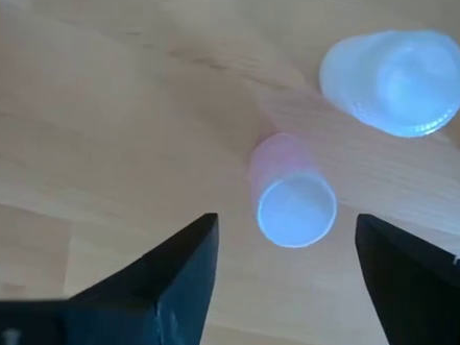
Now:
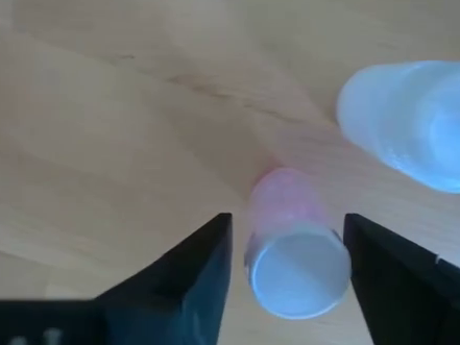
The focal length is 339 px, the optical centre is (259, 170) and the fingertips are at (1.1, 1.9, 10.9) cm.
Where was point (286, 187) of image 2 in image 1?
[282, 149]
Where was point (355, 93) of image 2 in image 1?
[332, 61]
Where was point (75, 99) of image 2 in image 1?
[89, 73]
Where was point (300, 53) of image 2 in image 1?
[287, 28]
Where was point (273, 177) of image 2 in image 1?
[270, 142]
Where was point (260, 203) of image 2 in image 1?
[259, 163]
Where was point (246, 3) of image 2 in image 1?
out of view
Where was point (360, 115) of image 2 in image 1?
[337, 79]
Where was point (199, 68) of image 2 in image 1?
[199, 43]
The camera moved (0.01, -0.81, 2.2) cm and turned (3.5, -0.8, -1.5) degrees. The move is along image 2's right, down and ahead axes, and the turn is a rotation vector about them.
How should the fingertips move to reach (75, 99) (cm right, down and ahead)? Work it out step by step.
In image 1: (89, 73)
Lens distortion: small
Without the rotation = (89, 73) rotated by (-3.5, 0.8, 1.5) degrees = (100, 91)
Disparity in x = 100 − 75 = 25 px
Pixels from centre = 100 − 259 = -159 px
Depth = (focal length × move right − pixels from centre × move ahead) / disparity = (339 × 0.01 − (-159) × 2.2) / 25 = (3.39 − (-349.8)) / 25 = 353.19 / 25 = 14.1 cm
Right of the camera = (x − centre x) × depth / focal length = (75 − 259) × 14.1 / 339 = -7.7 cm
Down from the camera = (y − centre y) × depth / focal length = (99 − 170) × 14.1 / 339 = -3.0 cm
Offset = (right, down, depth) − fingertips = (-7.7, -3.0, 14.1) − (1.1, 1.9, 10.9) = (-8.8, -4.9, 3.2) cm
Would closing now pinch that exact spot? no
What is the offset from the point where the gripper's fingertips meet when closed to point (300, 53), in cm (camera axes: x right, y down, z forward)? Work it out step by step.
In image 1: (287, 28)
Lens distortion: small
Without the rotation = (287, 28) rotated by (-3.5, 0.8, 1.5) degrees = (294, 52)
Disparity in x = 294 − 300 = -6 px, too small to triangulate
Estimated depth ≈ 13.3 cm
Right of the camera = (x − centre x) × depth / focal length = (300 − 259) × 13.3 / 339 = 1.6 cm
Down from the camera = (y − centre y) × depth / focal length = (53 − 170) × 13.3 / 339 = -4.6 cm
Offset = (right, down, depth) − fingertips = (1.6, -4.6, 13.3) − (1.1, 1.9, 10.9) = (0.5, -6.5, 2.4) cm
Would closing now pinch that exact spot? no
